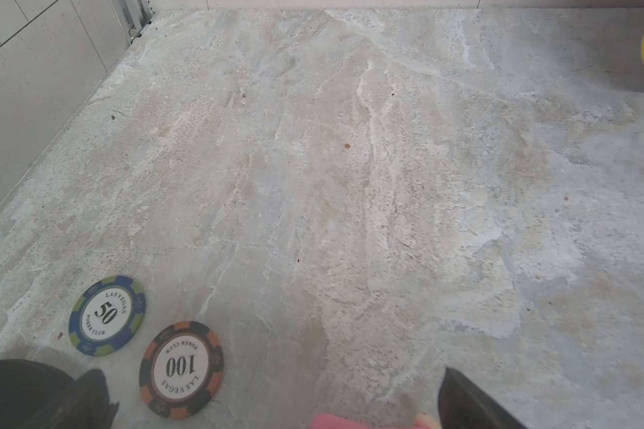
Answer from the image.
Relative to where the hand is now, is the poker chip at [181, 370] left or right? Left.
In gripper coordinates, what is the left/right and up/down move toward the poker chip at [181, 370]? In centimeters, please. Left 4.3 centimeters; down 5.4 centimeters.
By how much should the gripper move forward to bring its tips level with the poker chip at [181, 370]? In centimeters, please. 4.3 centimeters.
